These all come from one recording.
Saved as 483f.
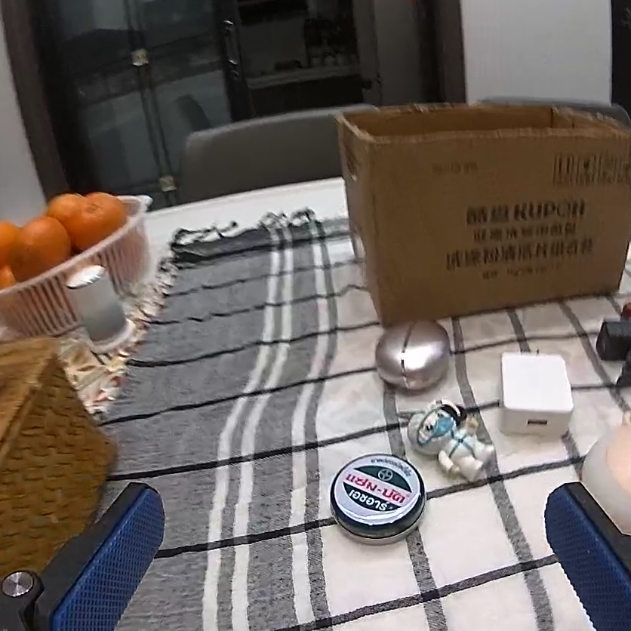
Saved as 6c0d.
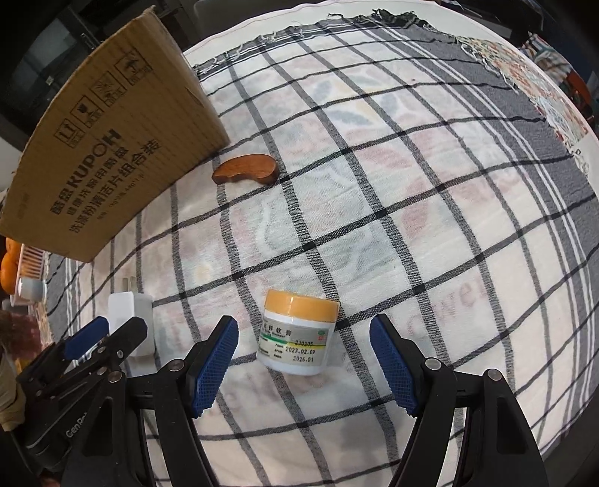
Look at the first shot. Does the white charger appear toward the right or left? right
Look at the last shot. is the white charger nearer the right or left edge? left
